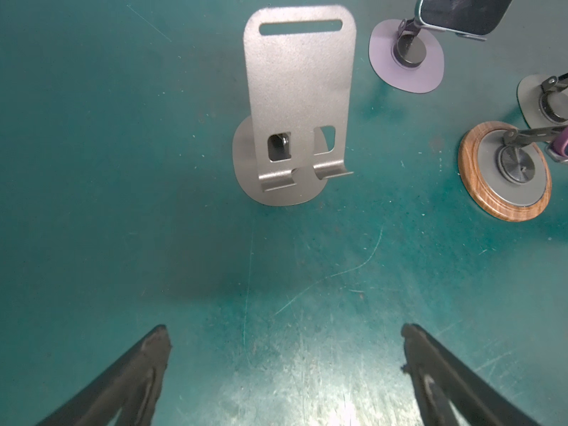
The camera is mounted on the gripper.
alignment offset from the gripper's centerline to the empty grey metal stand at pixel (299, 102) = right: 1 cm, up: 8 cm
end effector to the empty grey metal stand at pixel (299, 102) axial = 8 cm
